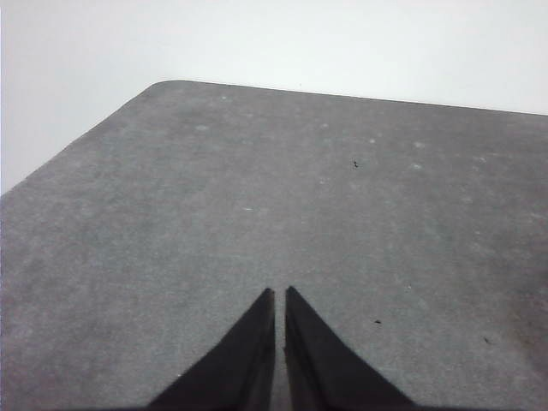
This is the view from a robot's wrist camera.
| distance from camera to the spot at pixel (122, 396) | 0.213 meters |
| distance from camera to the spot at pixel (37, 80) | 0.717 meters |
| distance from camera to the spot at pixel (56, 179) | 0.398 meters |
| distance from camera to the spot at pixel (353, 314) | 0.273 meters |
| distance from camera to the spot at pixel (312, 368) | 0.078 meters |
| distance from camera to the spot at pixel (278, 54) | 0.682 meters |
